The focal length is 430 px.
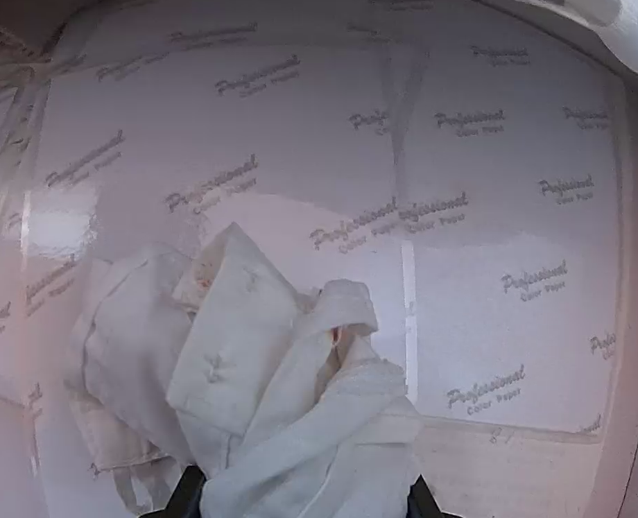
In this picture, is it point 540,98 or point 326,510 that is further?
point 540,98

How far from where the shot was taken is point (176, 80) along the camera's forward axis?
0.454 ft

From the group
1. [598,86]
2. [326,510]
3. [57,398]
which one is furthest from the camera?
[598,86]

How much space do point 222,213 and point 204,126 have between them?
0.03m

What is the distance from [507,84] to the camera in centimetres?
15.3

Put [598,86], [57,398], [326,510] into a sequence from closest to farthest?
[326,510], [57,398], [598,86]

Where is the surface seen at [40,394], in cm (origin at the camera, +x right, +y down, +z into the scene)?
(-9.3, 4.1, 11.5)

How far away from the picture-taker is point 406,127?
144 mm

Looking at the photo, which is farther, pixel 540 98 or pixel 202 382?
pixel 540 98

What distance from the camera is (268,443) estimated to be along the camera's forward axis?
0.261ft

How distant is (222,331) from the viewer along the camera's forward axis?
9.5 centimetres

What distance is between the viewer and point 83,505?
0.11 meters

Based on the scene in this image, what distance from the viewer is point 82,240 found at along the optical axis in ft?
0.41

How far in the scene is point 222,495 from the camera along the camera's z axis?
7.6 cm

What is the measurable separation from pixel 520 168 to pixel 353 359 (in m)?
0.10

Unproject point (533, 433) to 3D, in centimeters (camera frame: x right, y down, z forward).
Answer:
(7.9, 5.9, 13.1)

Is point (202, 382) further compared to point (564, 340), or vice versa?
point (564, 340)

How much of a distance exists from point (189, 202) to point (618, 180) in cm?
17.6

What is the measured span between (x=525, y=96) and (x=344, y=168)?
0.09 metres

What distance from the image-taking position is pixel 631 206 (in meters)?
0.15

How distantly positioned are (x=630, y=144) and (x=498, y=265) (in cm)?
10.9

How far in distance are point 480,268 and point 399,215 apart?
0.03m

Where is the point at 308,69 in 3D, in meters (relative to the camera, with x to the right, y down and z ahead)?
(-0.003, -0.069, 0.143)
